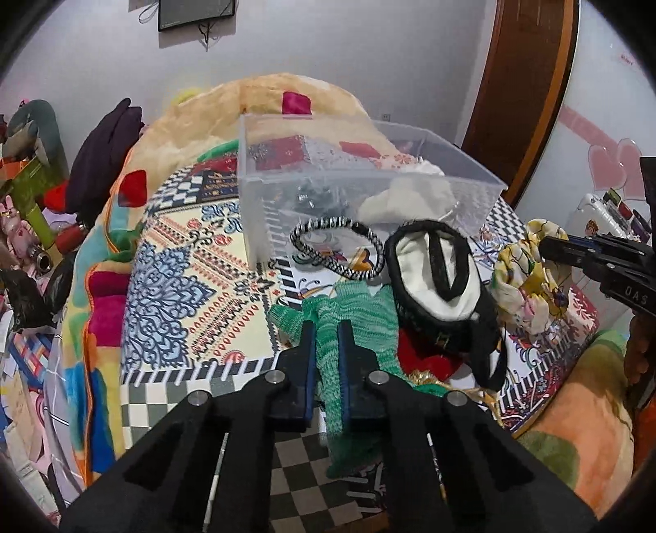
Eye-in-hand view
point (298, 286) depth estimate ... 18.2 cm.
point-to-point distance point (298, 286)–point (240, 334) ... 5.5 cm.
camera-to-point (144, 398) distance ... 10.6 cm.
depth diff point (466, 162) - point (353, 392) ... 17.9 cm.
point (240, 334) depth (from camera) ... 15.0 cm.
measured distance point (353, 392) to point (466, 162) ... 28.8 cm.
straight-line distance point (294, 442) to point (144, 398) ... 9.4 cm.
